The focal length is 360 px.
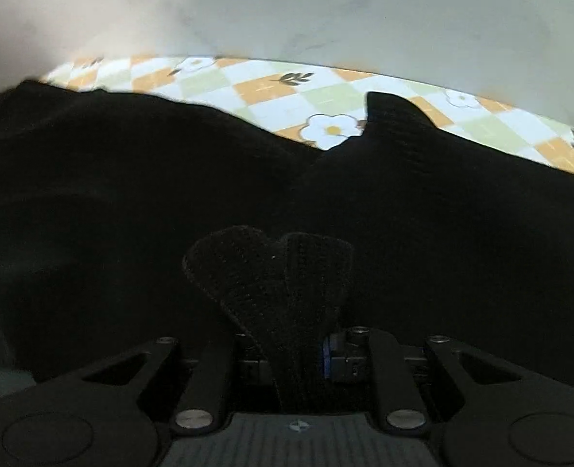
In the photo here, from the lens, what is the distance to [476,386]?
61 mm

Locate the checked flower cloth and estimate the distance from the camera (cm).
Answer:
[283,93], 34.6 cm

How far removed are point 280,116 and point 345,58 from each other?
0.384 feet

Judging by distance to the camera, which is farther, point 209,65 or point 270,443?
point 209,65

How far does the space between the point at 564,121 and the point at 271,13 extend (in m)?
0.350

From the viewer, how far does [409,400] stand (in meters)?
0.060

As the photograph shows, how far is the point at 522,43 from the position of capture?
261 millimetres

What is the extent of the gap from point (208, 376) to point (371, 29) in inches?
14.37

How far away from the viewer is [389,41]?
326 mm

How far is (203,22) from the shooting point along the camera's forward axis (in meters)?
0.389

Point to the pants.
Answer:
(447, 236)

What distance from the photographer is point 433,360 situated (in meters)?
0.079

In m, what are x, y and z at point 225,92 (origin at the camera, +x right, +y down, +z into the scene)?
(-0.067, -0.151, 0.362)

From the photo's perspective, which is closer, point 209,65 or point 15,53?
point 209,65

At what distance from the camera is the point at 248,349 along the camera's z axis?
0.318ft

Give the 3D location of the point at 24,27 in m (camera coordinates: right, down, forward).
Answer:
(-0.542, -0.411, 0.492)

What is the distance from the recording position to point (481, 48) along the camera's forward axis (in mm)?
286

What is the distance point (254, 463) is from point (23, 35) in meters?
0.846
